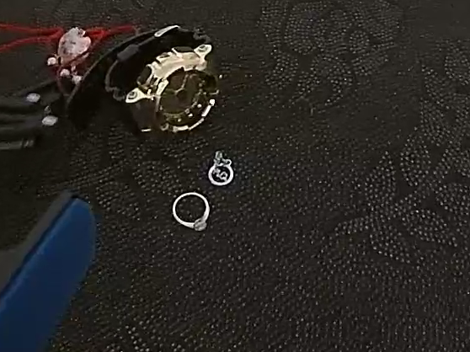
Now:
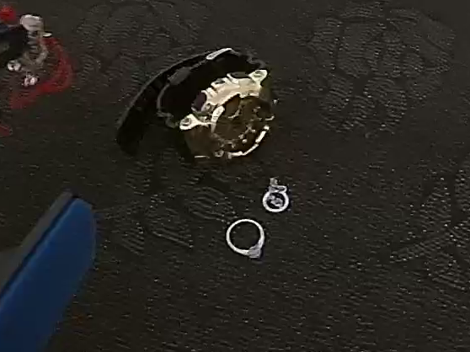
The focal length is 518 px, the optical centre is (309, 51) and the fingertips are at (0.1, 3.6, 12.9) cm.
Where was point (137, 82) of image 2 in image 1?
[89, 60]
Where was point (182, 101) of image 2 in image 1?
[128, 76]
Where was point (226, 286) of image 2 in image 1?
[172, 258]
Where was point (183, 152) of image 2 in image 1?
[130, 126]
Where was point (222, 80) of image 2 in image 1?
[167, 54]
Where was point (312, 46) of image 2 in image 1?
[259, 24]
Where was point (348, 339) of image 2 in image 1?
[292, 311]
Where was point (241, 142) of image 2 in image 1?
[186, 116]
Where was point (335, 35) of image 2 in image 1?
[283, 14]
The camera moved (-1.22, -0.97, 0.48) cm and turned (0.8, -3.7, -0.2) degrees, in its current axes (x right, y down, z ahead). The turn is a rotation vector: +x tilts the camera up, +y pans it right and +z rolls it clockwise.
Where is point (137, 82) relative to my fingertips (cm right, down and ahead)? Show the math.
Same point in image 1: (89, 60)
Lens distortion: too large to triangulate
Depth by eye ~ 31.4 cm
Right of the camera ~ -10.8 cm
Down from the camera ~ 2.0 cm
Offset = (right, down, depth) - fingertips = (-10.8, 2.0, 31.4) - (0.1, 3.6, 12.9) = (-10.9, -1.6, 18.5) cm
Is that point where the fingertips would close? no
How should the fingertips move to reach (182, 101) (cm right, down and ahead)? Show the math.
Same point in image 1: (128, 76)
Lens distortion: small
Without the rotation = (128, 76) rotated by (-0.8, 3.7, 0.2) degrees = (165, 82)
Disparity in y = 82 - 101 = -19 px
Pixels from centre = 82 - 51 = 31 px
Depth = (focal length * move down - pixels from centre * move ahead) / disparity = (518 * (-0.97) - 31 * 0.48) / (-19) = (-502.46 - 14.88) / (-19) = -517.34 / (-19) = 27.2 cm
Right of the camera ~ -6.8 cm
Down from the camera ~ 2.7 cm
Offset = (right, down, depth) - fingertips = (-6.8, 2.7, 27.2) - (0.1, 3.6, 12.9) = (-6.9, -0.9, 14.3) cm
Is that point where the fingertips would close? no
